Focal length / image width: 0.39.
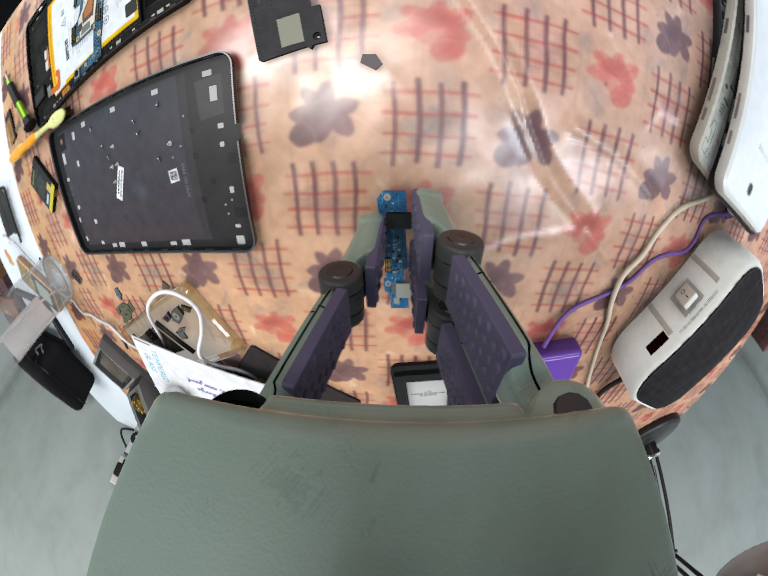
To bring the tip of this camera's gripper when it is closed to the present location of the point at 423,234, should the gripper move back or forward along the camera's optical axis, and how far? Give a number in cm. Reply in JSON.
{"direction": "back", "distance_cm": 3.7}

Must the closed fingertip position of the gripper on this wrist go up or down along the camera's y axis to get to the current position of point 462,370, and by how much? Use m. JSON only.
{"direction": "down", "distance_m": 0.041}

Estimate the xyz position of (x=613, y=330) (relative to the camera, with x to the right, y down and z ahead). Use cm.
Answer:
(20.6, 3.8, 21.0)

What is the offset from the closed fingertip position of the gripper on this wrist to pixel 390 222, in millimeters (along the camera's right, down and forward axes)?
(-3, -13, 8)

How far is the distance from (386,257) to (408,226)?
2.2 cm

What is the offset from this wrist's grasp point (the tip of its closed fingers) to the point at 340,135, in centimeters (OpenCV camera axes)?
(-2.9, -6.1, 0.9)

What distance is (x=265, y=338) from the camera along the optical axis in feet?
0.766

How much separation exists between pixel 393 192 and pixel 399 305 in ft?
0.220

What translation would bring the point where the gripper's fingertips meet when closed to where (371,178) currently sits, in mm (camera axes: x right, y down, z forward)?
(-13, -41, 23)

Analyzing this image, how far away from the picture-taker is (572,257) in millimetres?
172

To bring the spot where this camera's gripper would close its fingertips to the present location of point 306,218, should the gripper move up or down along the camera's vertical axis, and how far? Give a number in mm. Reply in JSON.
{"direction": "up", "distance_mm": 23}

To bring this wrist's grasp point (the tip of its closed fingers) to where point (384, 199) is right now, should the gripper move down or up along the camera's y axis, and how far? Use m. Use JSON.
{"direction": "up", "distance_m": 0.023}

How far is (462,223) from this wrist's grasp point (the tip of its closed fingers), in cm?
5.6

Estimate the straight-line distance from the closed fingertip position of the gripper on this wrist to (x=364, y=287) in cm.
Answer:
2.7

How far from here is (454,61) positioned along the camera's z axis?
0.112m

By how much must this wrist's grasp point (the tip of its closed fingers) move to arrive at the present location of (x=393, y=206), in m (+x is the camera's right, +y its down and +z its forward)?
(-0.002, -0.020, 0.006)

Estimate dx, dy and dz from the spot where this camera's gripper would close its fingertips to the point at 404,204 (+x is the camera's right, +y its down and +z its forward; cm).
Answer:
(0.3, -2.1, 0.5)

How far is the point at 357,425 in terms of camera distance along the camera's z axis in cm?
3.8

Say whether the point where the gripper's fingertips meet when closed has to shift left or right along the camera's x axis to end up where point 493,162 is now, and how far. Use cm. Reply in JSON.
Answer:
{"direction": "right", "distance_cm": 5.2}
